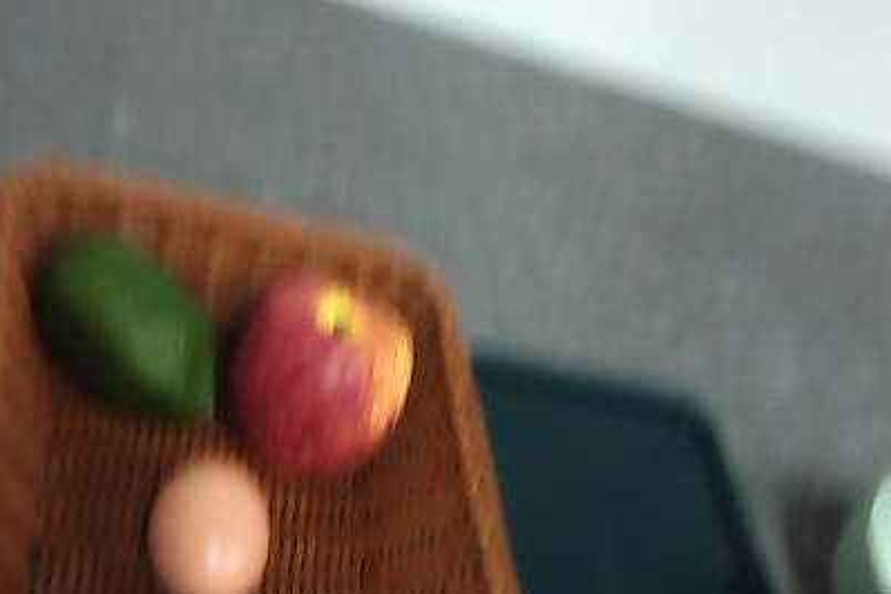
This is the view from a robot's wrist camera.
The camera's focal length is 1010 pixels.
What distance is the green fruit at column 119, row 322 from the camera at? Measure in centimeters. 37.1 centimeters
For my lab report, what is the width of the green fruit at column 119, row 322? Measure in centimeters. 5.2 centimeters
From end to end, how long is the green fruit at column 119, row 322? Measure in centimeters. 8.3 centimeters
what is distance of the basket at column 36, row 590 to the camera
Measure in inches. 13.9 inches
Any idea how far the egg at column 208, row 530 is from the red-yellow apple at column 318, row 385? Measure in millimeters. 68 millimeters
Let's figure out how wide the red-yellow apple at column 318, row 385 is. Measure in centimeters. 6.7 centimeters
